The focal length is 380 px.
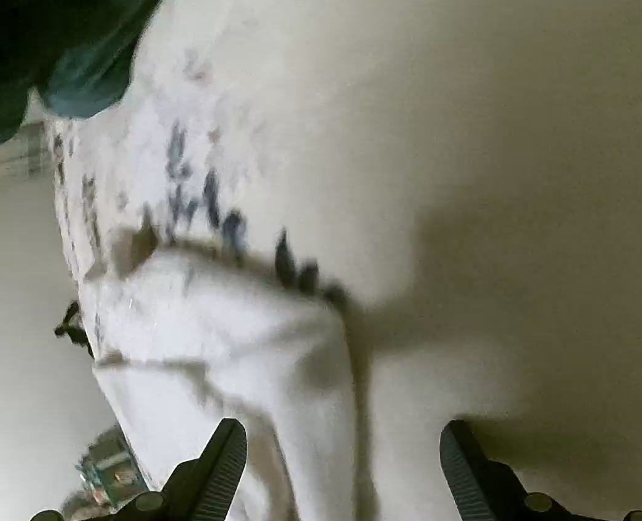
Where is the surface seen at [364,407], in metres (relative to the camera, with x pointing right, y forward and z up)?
(0.019, 0.156, -0.063)

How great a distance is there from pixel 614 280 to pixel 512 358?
0.041 meters

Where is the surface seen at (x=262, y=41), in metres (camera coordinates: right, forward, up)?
(-0.030, 0.166, 0.111)

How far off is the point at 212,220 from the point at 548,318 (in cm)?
18.8

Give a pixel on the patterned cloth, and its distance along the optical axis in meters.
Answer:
[561, 125], 0.086 meters

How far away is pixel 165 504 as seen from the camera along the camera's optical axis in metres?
0.068

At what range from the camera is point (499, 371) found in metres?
0.107

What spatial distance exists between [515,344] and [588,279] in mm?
32

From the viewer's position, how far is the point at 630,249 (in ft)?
0.252

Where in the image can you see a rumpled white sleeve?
[246,354]

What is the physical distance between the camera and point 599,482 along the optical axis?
82 millimetres

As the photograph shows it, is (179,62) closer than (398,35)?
No

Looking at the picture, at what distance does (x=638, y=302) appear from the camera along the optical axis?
0.076 meters

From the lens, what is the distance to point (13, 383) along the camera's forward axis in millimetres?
1425

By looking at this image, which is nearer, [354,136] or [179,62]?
[354,136]

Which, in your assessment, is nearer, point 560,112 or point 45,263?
point 560,112

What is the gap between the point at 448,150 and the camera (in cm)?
11.4

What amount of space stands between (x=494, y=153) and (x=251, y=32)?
0.458 ft

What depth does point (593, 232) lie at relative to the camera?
0.084 metres
